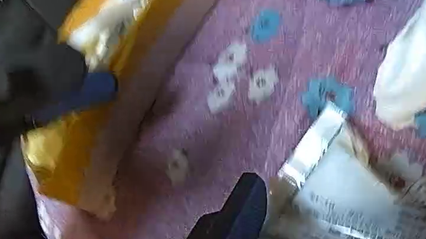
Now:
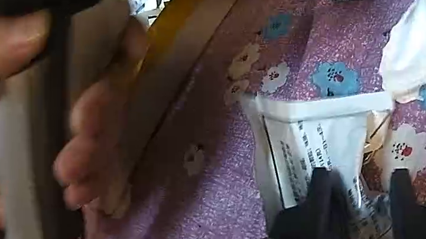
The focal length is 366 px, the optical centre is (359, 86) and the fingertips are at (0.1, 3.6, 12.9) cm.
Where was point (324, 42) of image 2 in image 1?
[316, 50]
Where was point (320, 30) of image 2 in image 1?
[312, 36]
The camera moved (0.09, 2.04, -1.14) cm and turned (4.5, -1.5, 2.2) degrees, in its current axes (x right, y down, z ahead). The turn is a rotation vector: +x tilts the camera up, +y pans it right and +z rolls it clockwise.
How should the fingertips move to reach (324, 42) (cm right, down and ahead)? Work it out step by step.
Match in image 1: (316, 50)
Lens distortion: small
Corrected for the turn = (316, 50) rotated by (-4.5, 1.5, -2.2) degrees = (325, 80)
Parallax in y = 80 - 42 = 38 px
Pixels from centre = 80 - 86 = -6 px
Depth = (focal length · move down - pixels from centre · move ahead) / parallax = (366 · 2.04 - (-6) · (-1.14)) / 38 = (746.64 - 6.84) / 38 = 739.8 / 38 = 19.5 cm
Right of the camera = (x - centre x) · depth / focal length = (324 - 359) · 19.5 / 366 = -1.9 cm
Down from the camera = (y - centre y) · depth / focal length = (42 - 86) · 19.5 / 366 = -2.3 cm
Offset = (right, down, depth) - fingertips = (-1.9, -2.3, 19.5) - (0.1, 3.6, 12.9) = (-2.0, -5.9, 6.6) cm
Would the fingertips close on that exact spot? no
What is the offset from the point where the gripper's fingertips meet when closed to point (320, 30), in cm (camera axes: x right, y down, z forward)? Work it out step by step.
Match in image 1: (312, 36)
Lens distortion: small
Corrected for the turn = (312, 36) rotated by (-4.5, 1.5, -2.2) degrees = (321, 67)
Parallax in y = 67 - 30 = 37 px
Pixels from centre = 67 - 86 = -19 px
Depth = (focal length · move down - pixels from centre · move ahead) / parallax = (366 · 2.04 - (-19) · (-1.14)) / 37 = (746.64 - 21.66) / 37 = 724.98 / 37 = 19.6 cm
Right of the camera = (x - centre x) · depth / focal length = (320 - 359) · 19.6 / 366 = -2.1 cm
Down from the camera = (y - centre y) · depth / focal length = (30 - 86) · 19.6 / 366 = -3.0 cm
Offset = (right, down, depth) - fingertips = (-2.1, -3.0, 19.6) - (0.1, 3.6, 12.9) = (-2.2, -6.6, 6.7) cm
Would the fingertips close on that exact spot? no
